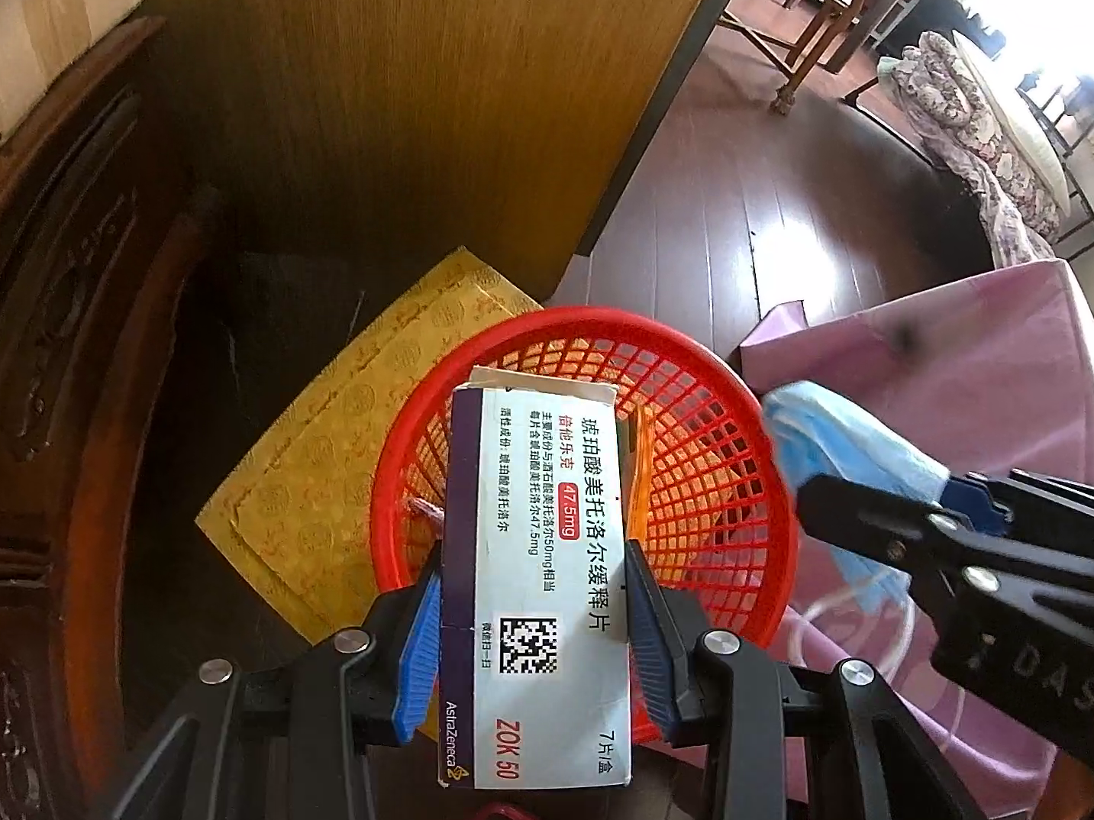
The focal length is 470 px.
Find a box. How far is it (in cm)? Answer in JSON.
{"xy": [534, 654], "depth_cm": 10.0}
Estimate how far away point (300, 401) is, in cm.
36.7
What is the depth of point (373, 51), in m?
0.272
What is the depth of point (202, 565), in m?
0.446
